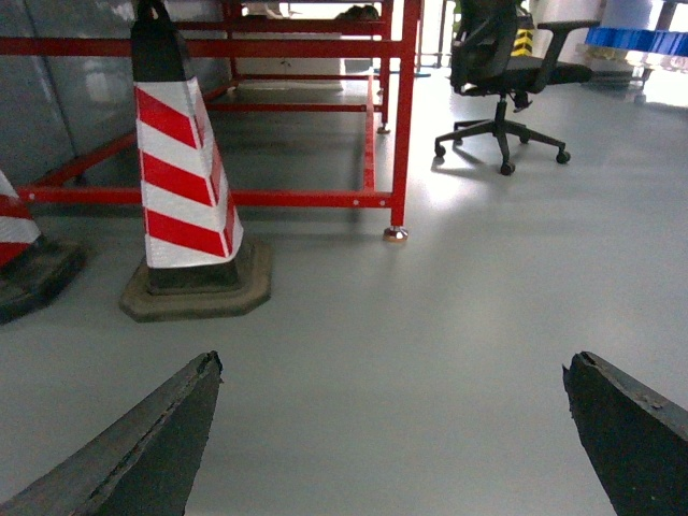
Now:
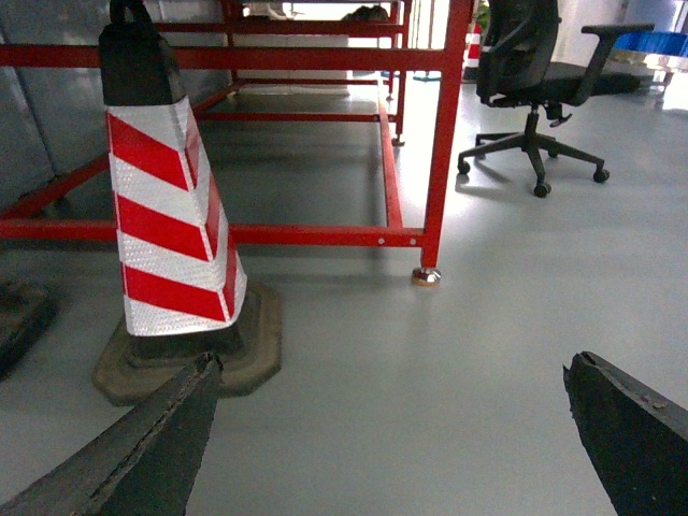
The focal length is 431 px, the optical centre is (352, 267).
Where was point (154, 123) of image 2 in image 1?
[171, 95]
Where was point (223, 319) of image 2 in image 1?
[223, 255]
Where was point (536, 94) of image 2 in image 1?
[500, 83]
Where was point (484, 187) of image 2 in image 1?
[457, 168]
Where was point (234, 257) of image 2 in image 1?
[233, 209]
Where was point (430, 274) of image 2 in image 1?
[399, 232]
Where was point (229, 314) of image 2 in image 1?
[228, 251]
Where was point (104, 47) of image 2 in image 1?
[135, 38]
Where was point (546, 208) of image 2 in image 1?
[510, 184]
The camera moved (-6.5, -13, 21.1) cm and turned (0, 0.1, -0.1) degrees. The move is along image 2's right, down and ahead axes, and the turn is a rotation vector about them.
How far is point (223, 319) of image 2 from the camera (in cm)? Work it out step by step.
Match in image 1: (223, 255)
Lens distortion: small
With the camera's turn undone = (223, 255) rotated by (0, -0.1, 0.1) degrees = (222, 255)
Parallax in y = 255 - 319 = -64 px
Pixels from centre = 255 - 267 = -12 px
Depth = (focal length * move down - pixels from centre * move ahead) / parallax = (431 * (-13) - (-12) * 21.1) / (-64) = (-5603 - (-253.2)) / (-64) = -5349.8 / (-64) = 83.6 cm
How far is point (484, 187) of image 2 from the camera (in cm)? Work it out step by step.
Match in image 1: (457, 168)
Lens distortion: small
With the camera's turn undone = (457, 168) rotated by (0, -0.1, 0.1) degrees = (456, 168)
Parallax in x = 456 - 484 = -28 px
Pixels from centre = 456 - 352 = 104 px
Depth = (focal length * move right - pixels from centre * move ahead) / parallax = (431 * (-6.5) - 104 * 21.1) / (-28) = (-2801.5 - 2194.4) / (-28) = -4995.9 / (-28) = 178.4 cm
